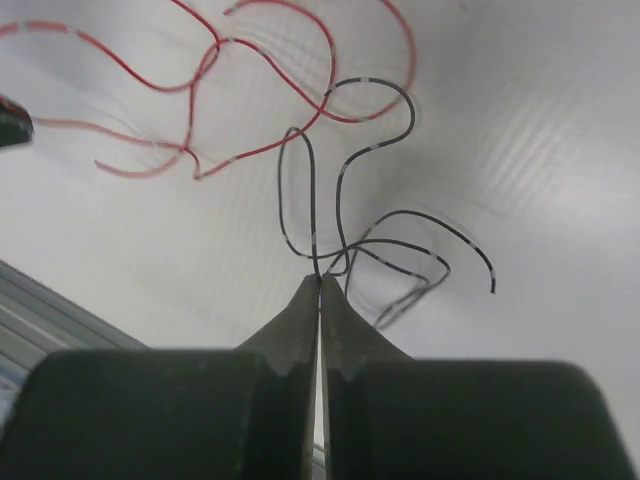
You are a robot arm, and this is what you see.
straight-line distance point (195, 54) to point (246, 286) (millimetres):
113
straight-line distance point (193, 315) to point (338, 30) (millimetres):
163
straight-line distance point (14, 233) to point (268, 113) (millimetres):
189
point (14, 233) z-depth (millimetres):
240
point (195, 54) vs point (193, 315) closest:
point (195, 54)
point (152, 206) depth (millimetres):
204
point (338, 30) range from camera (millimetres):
155
